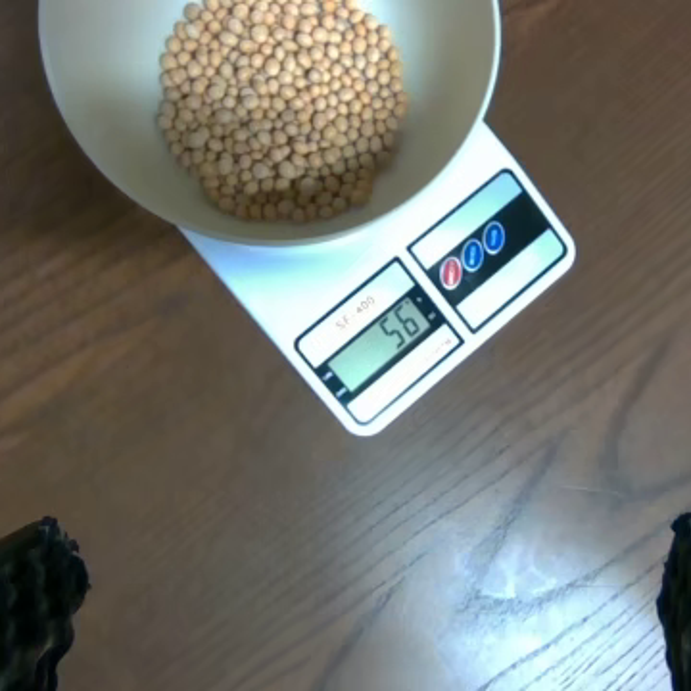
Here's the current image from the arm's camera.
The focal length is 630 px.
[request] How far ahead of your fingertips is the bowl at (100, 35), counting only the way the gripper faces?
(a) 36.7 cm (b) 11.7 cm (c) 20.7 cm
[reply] c
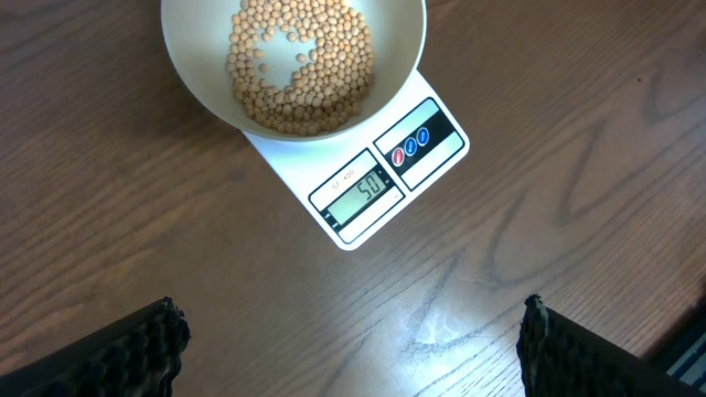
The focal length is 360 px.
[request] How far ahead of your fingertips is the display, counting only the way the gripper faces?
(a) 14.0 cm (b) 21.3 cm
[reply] b
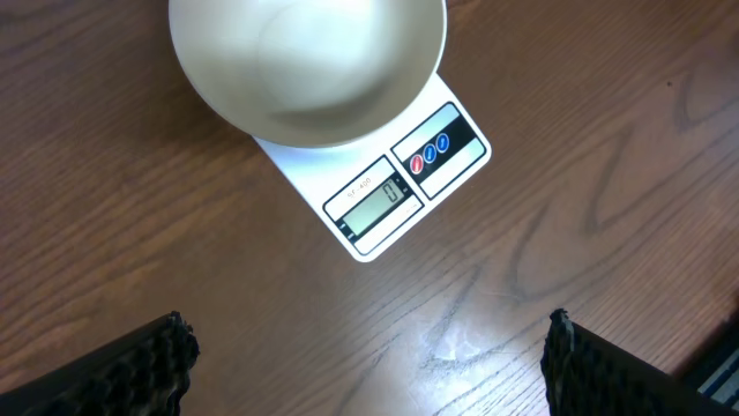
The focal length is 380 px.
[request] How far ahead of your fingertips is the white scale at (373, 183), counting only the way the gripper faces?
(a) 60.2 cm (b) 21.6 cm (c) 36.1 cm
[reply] b
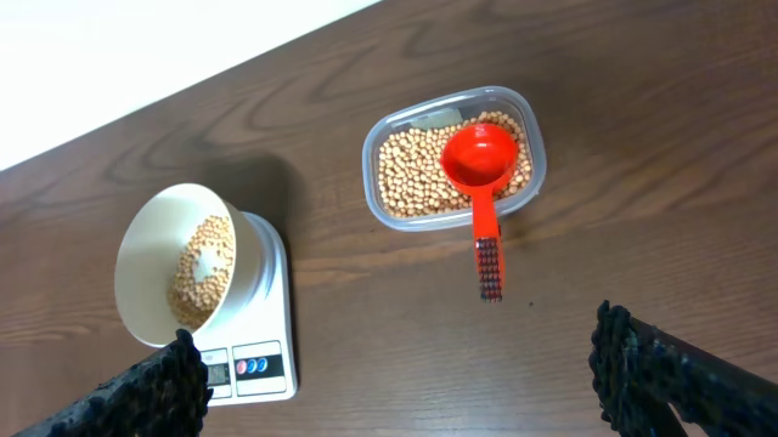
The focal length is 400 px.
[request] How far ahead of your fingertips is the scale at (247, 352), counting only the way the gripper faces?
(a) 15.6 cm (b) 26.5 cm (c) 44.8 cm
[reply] b
